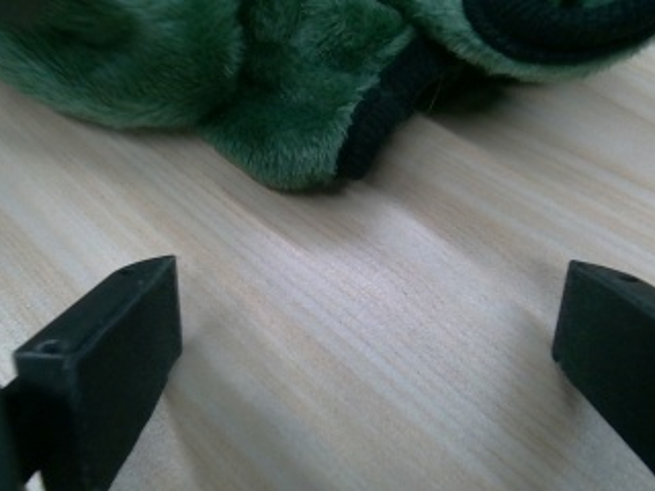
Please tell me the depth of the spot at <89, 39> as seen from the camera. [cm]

The spot at <89, 39> sits about 9.9 cm away.

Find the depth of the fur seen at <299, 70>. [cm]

Its depth is about 11.2 cm.

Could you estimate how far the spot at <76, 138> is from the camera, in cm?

Estimated at 13.2 cm.

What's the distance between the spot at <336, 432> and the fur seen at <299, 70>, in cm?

Looks like 8.6 cm.

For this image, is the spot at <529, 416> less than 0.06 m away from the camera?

No

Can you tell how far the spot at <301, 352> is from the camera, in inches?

Around 4.0 in.

